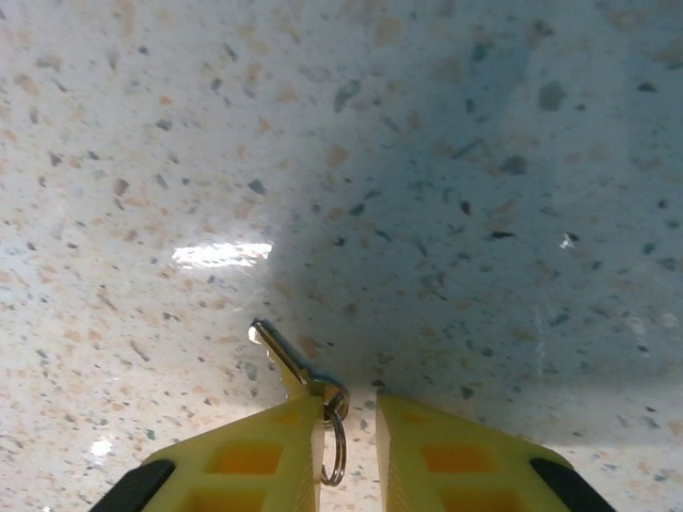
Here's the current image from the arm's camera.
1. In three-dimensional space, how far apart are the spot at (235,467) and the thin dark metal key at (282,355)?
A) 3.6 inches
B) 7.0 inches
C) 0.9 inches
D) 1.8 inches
C)
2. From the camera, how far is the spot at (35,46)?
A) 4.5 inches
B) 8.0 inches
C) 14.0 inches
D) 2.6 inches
D)
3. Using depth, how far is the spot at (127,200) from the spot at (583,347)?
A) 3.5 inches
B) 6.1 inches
A)
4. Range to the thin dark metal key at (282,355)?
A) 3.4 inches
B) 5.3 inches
A)
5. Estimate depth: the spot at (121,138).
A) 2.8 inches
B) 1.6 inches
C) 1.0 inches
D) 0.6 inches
A)
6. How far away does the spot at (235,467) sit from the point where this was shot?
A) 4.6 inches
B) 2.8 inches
B)
